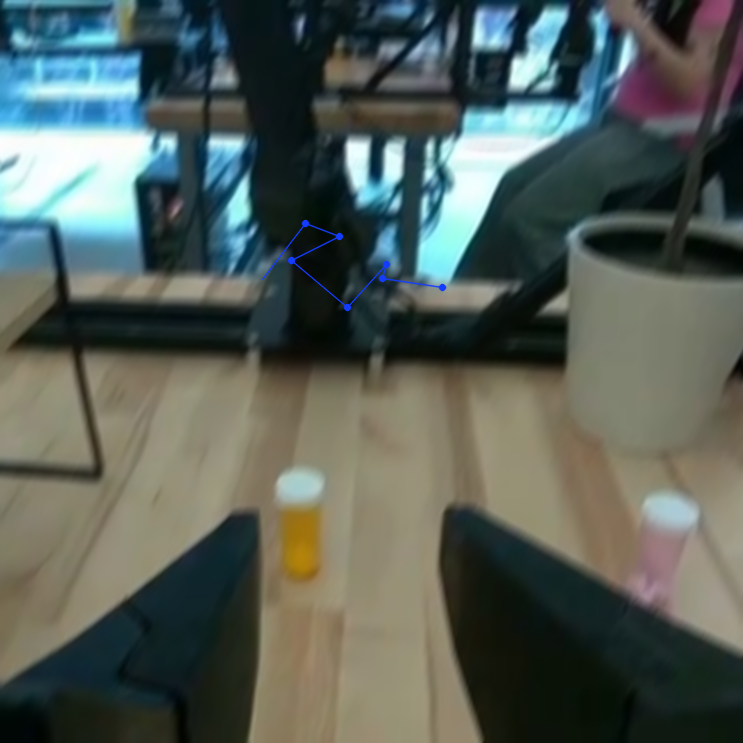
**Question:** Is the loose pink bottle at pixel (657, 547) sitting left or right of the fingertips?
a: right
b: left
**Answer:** a

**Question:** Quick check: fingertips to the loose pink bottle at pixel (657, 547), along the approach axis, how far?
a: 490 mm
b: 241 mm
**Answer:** b

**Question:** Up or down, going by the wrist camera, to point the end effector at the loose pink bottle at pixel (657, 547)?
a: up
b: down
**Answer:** b

